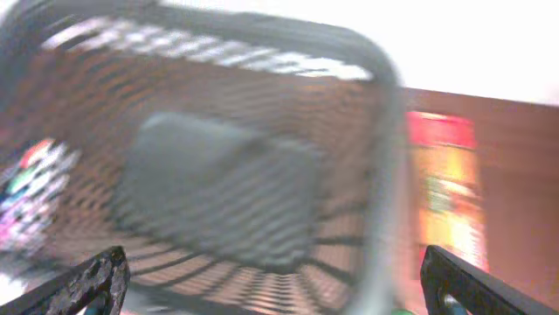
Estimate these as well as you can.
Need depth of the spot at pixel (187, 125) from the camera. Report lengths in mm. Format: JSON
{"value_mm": 535}
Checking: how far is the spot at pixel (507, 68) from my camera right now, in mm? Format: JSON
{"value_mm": 488}
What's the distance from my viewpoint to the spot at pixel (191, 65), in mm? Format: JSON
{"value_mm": 580}
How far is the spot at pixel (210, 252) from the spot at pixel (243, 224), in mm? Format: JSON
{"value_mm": 70}
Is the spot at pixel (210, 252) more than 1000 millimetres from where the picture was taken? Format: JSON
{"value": false}
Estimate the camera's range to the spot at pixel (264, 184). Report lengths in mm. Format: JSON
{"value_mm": 499}
